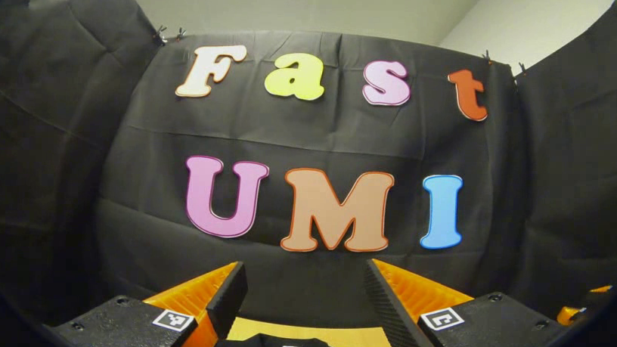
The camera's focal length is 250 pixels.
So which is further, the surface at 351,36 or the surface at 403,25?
the surface at 403,25

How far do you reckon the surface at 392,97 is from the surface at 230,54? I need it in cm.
70.6 cm

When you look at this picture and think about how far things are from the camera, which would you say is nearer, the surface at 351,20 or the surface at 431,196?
the surface at 431,196

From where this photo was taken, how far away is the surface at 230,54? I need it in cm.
87.4 cm

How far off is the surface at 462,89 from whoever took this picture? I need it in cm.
73.1 cm

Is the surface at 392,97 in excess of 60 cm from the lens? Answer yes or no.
yes

